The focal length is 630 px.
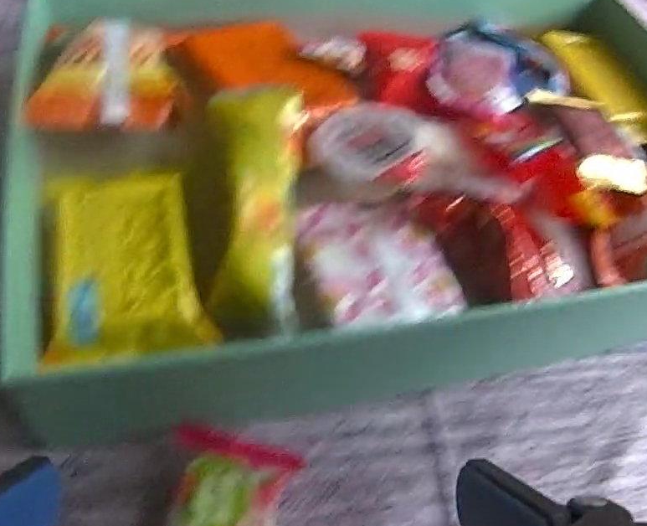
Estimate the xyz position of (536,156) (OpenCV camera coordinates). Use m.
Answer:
(0.095, -0.048, 0.263)

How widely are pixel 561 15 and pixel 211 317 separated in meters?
0.331

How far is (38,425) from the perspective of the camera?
6.95 inches

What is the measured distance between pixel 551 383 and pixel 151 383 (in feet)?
0.541

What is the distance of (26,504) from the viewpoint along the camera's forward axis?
0.344ft

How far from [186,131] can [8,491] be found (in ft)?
0.674

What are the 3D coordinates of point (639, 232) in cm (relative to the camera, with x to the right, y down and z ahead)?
(15.8, -1.8, 28.5)

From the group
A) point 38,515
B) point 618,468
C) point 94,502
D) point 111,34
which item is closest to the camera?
point 38,515

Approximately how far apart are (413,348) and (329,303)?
4.6 centimetres

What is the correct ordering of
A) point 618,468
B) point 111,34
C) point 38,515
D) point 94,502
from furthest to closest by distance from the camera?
point 111,34, point 618,468, point 94,502, point 38,515

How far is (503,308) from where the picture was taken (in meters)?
0.194

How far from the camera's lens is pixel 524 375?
9.72 inches

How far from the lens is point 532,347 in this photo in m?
0.225

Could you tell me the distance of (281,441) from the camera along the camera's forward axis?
0.699 ft

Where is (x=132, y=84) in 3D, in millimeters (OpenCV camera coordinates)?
(-79, -77, 249)

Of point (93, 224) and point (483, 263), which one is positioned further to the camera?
point (483, 263)

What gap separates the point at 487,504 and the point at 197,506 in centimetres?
9.8

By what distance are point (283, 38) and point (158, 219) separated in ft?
0.461

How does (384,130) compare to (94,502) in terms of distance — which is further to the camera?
(384,130)

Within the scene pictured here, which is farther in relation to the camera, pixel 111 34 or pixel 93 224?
pixel 111 34

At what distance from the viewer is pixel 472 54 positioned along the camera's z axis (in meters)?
0.340

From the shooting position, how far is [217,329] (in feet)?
0.740

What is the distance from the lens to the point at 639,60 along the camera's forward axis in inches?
14.53
